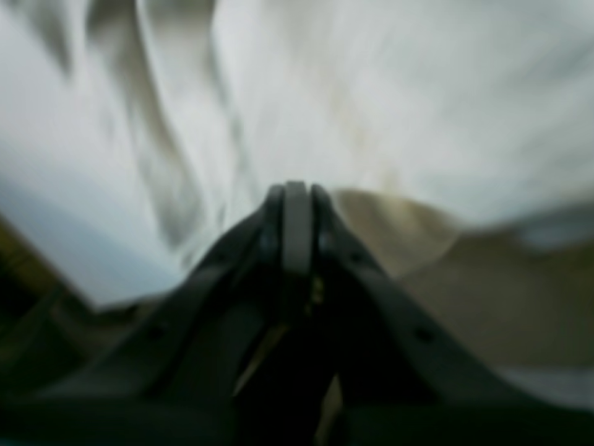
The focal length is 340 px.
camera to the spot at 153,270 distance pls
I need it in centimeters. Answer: 26.1 centimeters
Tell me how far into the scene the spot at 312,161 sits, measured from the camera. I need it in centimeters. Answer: 14.4 centimeters
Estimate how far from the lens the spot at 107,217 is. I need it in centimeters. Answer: 24.1 centimeters
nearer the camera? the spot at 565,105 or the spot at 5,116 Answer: the spot at 565,105
